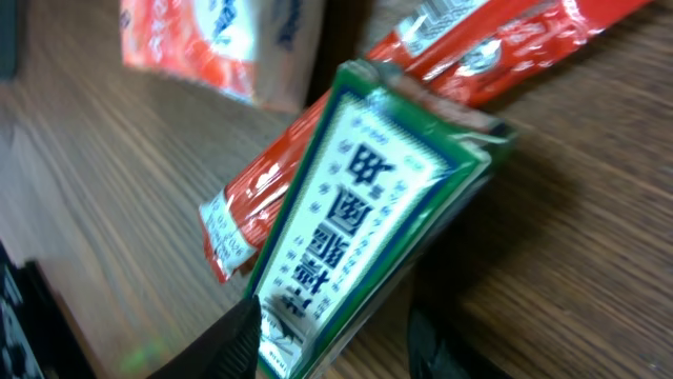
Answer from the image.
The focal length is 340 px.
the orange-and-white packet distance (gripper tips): 8.2 cm
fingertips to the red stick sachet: 4.3 cm
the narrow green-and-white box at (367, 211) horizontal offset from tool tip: right: 0.7 cm
